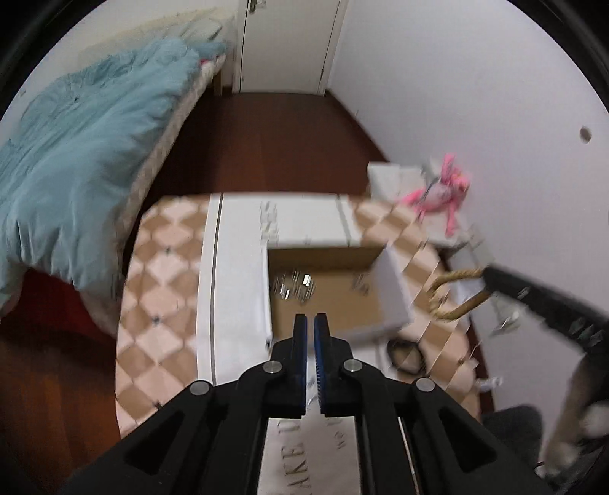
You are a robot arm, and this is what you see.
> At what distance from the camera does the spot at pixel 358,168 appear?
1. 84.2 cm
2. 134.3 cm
2
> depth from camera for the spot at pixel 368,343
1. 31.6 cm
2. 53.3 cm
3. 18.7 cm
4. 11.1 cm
1
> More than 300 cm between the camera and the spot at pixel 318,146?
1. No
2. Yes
1
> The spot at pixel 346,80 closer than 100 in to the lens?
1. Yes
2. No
1
